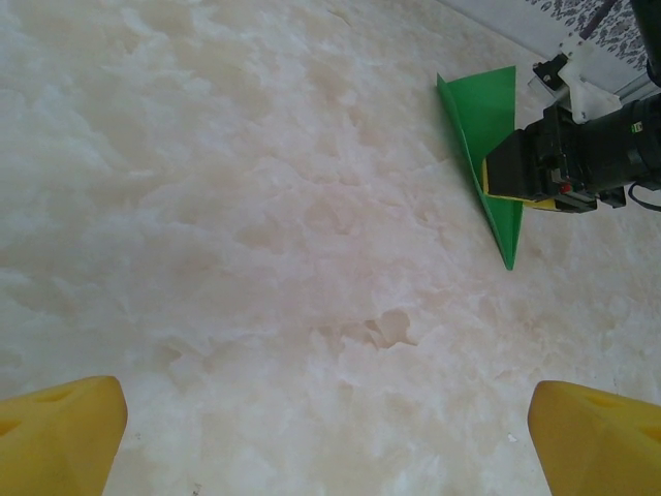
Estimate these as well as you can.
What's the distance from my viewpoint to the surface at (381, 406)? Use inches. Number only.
10.3
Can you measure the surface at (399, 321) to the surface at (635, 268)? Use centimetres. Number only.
40.1
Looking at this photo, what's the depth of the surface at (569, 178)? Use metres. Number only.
0.304
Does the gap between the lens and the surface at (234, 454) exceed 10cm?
yes
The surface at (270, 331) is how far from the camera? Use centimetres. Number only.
24.4
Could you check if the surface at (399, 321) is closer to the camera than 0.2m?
no
